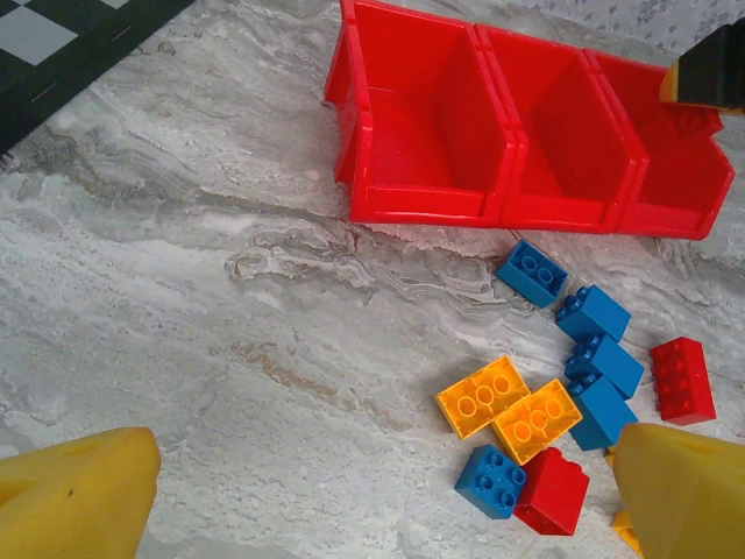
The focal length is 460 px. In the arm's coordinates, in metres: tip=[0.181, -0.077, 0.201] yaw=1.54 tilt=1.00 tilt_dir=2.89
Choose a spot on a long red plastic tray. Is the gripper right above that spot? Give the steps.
Long red plastic tray: pixel (474, 125)
Spot straight below the gripper: (274, 504)
Error right in the image ≈ 0.124 m
Error up in the image ≈ 0.278 m
Image right, in the arm's axes = (cos(yaw), sin(yaw)) = (cos(1.54), sin(1.54)) = (0.031, 1.000)
Image up, in the arm's axes = (-sin(yaw), cos(yaw)) = (-1.000, 0.031)
Move = error right * image right + error up * image up = 0.124 * (0.031, 1.000) + 0.278 * (-1.000, 0.031) = (-0.274, 0.133) m
Target = tip + move = (0.181, -0.077) + (-0.274, 0.133) = (-0.093, 0.056) m
Distance to move = sqrt((-0.274)^2 + 0.133^2) = 0.305 m
Lined up (within 0.02 m)? 0.305 >= 0.02, so no
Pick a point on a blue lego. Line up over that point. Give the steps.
Blue lego: pixel (588, 313)
Spot straight below the gripper: (274, 504)
Error right in the image ≈ 0.219 m
Error up in the image ≈ 0.134 m
Image right, in the arm's axes = (cos(yaw), sin(yaw)) = (cos(1.54), sin(1.54)) = (0.031, 1.000)
Image up, in the arm's axes = (-sin(yaw), cos(yaw)) = (-1.000, 0.031)
Move = error right * image right + error up * image up = 0.219 * (0.031, 1.000) + 0.134 * (-1.000, 0.031) = (-0.127, 0.223) m
Target = tip + move = (0.181, -0.077) + (-0.127, 0.223) = (0.054, 0.146) m
Distance to move = sqrt((-0.127)^2 + 0.223^2) = 0.257 m
Lined up before moving (within 0.02 m)? 0.257 >= 0.02, so no
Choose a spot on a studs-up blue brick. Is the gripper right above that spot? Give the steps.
Studs-up blue brick: pixel (492, 482)
Spot straight below the gripper: (274, 504)
Error right in the image ≈ 0.126 m
Error up in the image ≈ 0.013 m
Image right, in the arm's axes = (cos(yaw), sin(yaw)) = (cos(1.54), sin(1.54)) = (0.031, 1.000)
Image up, in the arm's axes = (-sin(yaw), cos(yaw)) = (-1.000, 0.031)
Move = error right * image right + error up * image up = 0.126 * (0.031, 1.000) + 0.013 * (-1.000, 0.031) = (-0.009, 0.126) m
Target = tip + move = (0.181, -0.077) + (-0.009, 0.126) = (0.172, 0.049) m
Distance to move = sqrt((-0.009)^2 + 0.126^2) = 0.126 m
Lined up (within 0.02 m)? 0.126 >= 0.02, so no
